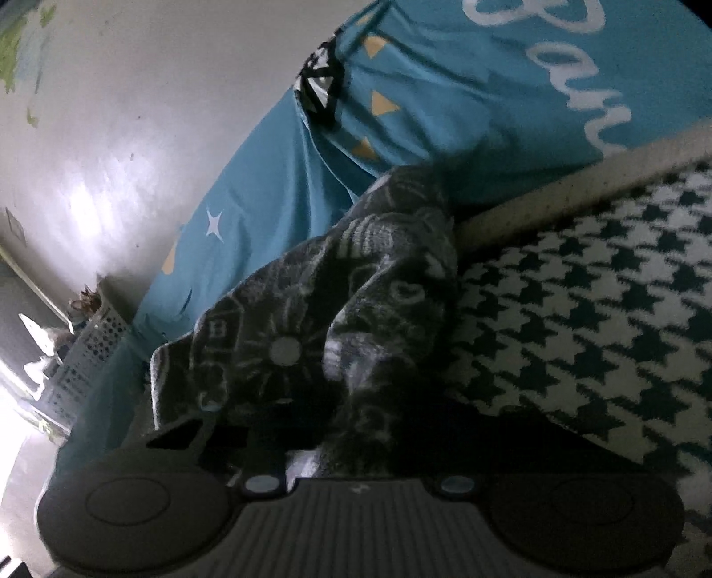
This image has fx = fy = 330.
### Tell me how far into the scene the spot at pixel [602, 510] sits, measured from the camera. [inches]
1.5 in

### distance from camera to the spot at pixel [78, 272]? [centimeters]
72.7 cm

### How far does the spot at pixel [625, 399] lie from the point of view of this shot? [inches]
3.4 in

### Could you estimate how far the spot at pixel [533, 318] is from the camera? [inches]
5.4 in

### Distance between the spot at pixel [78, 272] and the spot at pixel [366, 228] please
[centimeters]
103.4 cm

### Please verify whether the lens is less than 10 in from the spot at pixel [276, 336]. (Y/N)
Y

